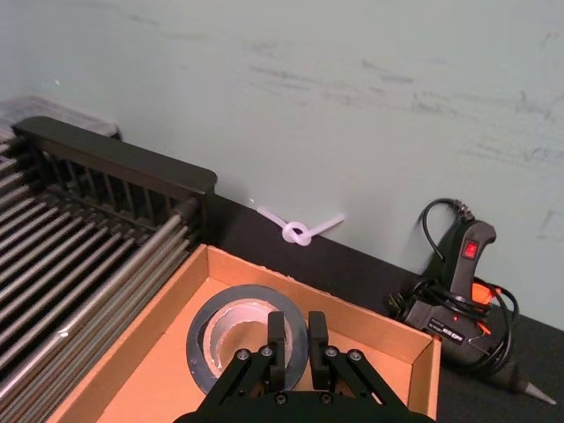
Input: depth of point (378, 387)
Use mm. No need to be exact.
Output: ~139 mm
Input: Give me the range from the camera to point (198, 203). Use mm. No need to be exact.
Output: ~281 mm
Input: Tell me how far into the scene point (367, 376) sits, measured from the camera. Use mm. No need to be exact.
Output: ~144 mm
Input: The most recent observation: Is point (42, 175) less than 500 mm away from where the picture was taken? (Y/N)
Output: Y
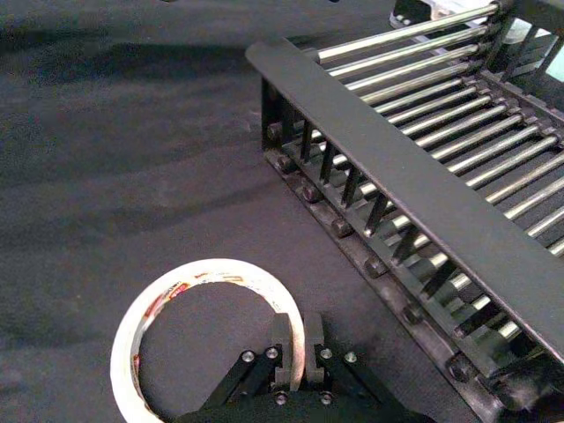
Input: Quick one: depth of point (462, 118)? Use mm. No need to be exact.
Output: ~297 mm
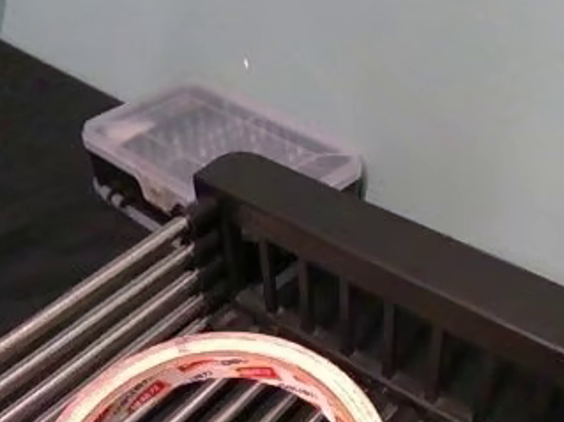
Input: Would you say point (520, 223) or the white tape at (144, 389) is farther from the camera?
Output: point (520, 223)
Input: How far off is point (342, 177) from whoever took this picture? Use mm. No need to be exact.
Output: ~390 mm
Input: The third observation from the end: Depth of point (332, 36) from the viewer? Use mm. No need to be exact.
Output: ~254 mm
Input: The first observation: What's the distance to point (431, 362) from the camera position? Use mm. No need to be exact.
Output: ~237 mm
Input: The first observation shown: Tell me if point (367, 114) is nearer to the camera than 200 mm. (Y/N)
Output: N
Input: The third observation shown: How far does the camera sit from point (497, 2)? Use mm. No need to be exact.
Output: ~293 mm
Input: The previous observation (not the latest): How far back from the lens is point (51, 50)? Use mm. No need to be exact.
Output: ~358 mm
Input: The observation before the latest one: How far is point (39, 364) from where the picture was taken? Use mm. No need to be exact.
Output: ~166 mm
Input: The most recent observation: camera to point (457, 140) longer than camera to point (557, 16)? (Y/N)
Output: Y
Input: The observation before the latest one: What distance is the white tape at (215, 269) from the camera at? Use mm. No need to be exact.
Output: ~193 mm
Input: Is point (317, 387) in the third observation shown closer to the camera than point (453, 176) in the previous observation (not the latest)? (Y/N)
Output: N
